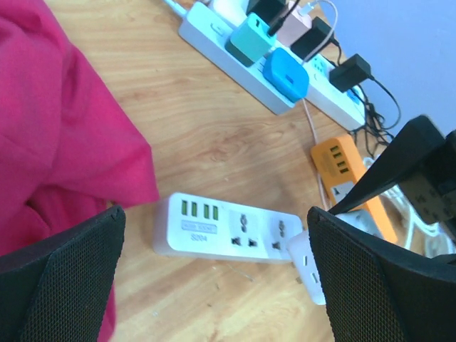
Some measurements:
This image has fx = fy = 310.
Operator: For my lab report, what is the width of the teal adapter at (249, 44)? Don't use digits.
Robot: Five centimetres.
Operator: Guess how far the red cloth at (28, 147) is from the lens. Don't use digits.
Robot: Fifteen centimetres.
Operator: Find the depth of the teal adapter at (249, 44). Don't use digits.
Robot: Thirty-five centimetres.
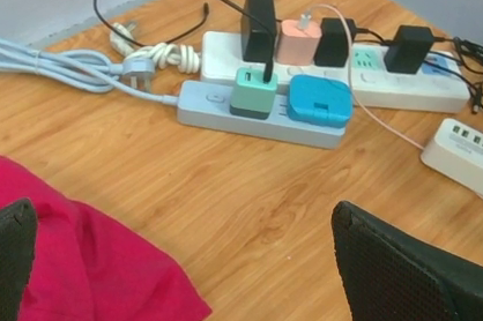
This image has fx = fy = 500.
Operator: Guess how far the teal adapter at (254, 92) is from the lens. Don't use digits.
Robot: Forty-eight centimetres.
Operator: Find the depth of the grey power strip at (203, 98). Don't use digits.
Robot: Fifty-two centimetres.
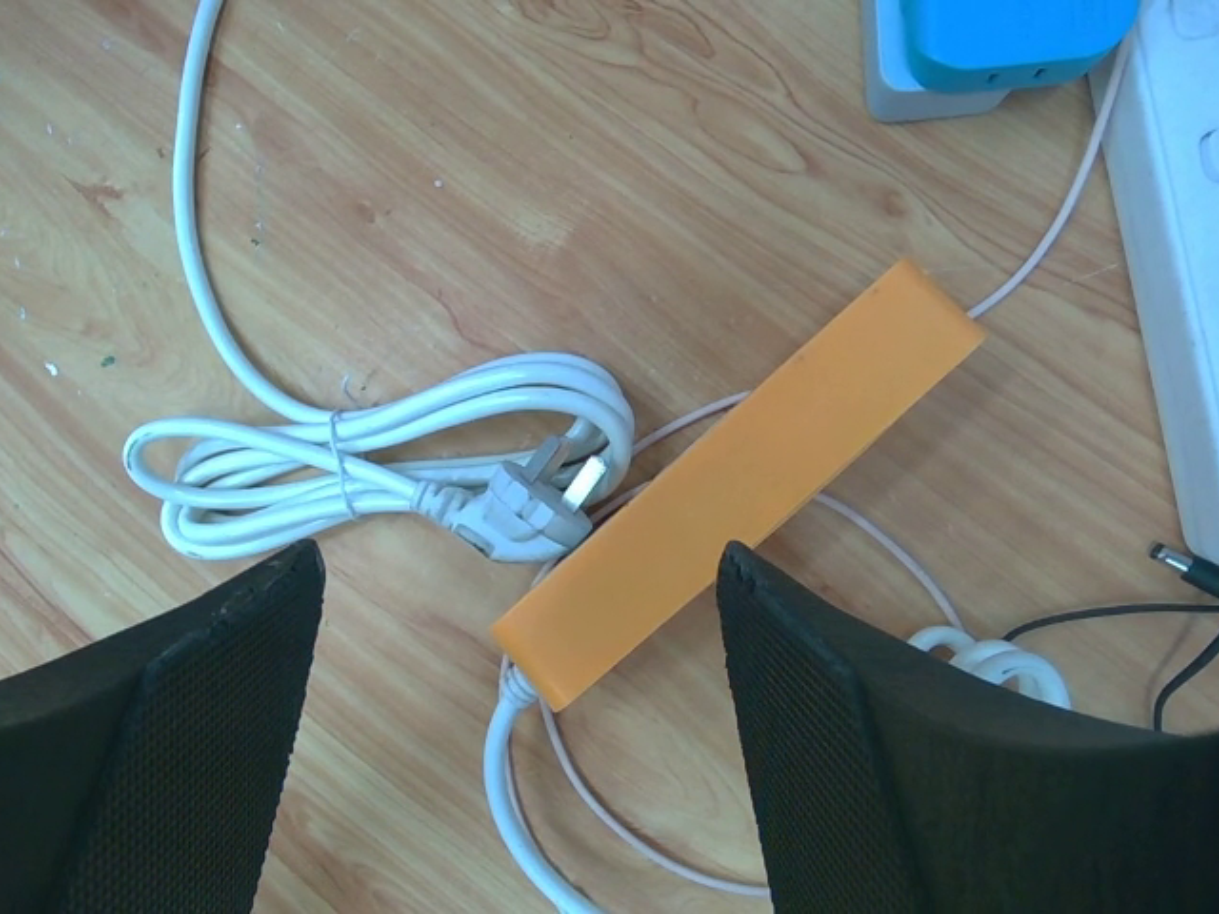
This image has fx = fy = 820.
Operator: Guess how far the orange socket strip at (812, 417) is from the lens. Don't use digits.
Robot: Twenty-two centimetres.
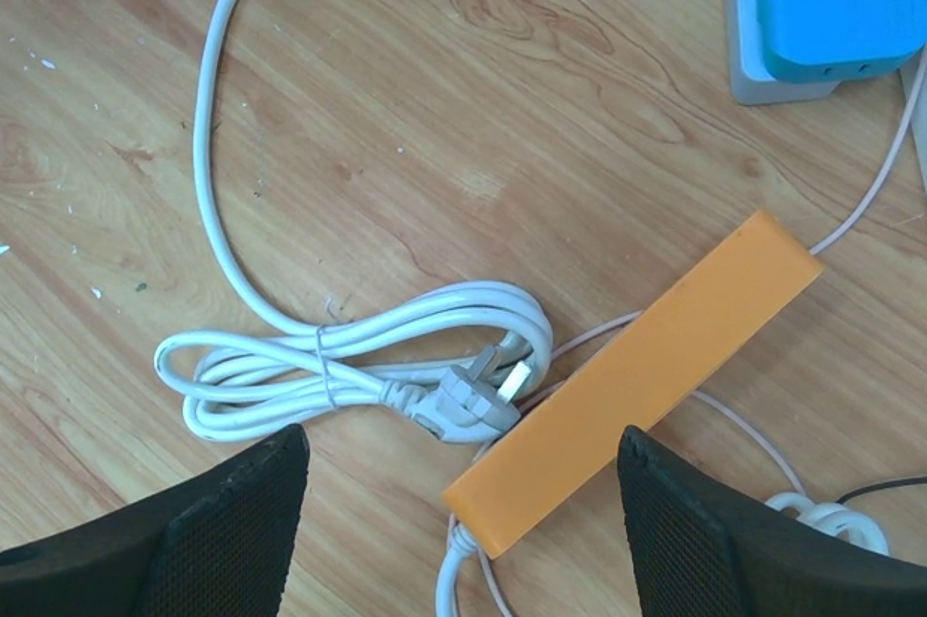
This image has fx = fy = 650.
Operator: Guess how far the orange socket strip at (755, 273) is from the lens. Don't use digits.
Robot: Twenty-two centimetres.
